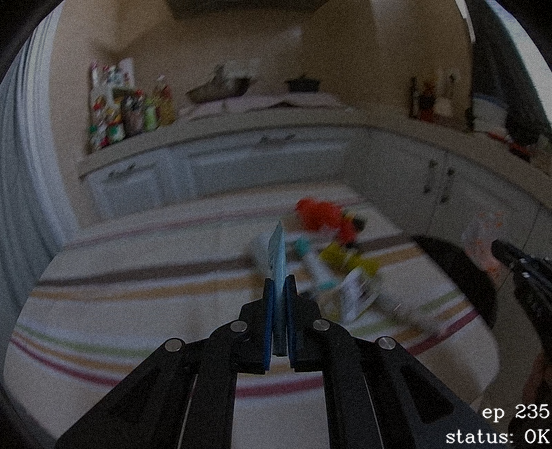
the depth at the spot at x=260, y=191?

0.491 m

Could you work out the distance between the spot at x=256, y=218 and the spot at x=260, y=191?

0.126 m

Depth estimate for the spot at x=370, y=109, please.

0.864 m

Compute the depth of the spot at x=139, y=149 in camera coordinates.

0.586 m

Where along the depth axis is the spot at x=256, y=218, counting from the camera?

0.385 m

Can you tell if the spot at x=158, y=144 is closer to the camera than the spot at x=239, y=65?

yes

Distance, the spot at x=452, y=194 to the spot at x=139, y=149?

1.035 m

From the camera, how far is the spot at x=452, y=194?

0.472 m

